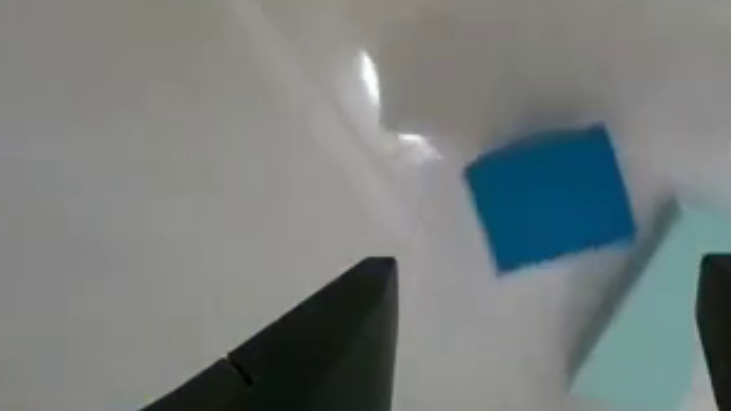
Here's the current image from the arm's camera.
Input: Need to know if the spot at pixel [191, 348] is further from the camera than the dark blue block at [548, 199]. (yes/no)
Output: yes
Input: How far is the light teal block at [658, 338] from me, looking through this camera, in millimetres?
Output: Roughly 213 millimetres from the viewpoint.
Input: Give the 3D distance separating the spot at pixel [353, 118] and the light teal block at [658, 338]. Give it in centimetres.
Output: Just about 10.6 centimetres.
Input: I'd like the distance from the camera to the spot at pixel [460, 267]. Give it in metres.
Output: 0.236 metres from the camera.
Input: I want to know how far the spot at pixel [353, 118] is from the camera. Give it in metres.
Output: Looks like 0.231 metres.
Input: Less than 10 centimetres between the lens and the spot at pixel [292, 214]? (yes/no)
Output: no
